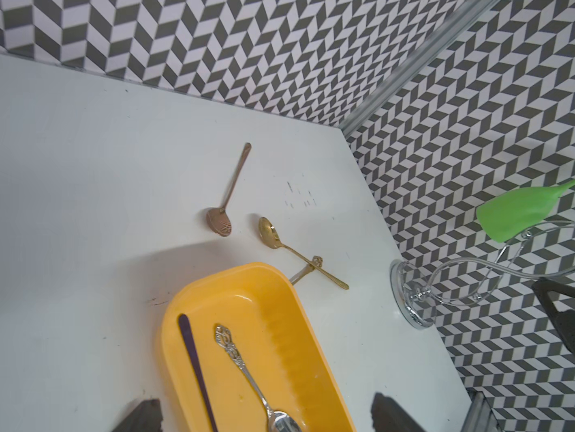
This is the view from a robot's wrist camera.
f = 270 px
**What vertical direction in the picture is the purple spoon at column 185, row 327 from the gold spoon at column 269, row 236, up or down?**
down

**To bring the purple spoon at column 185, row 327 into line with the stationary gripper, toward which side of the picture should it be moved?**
right

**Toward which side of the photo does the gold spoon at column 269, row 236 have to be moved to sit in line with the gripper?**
left

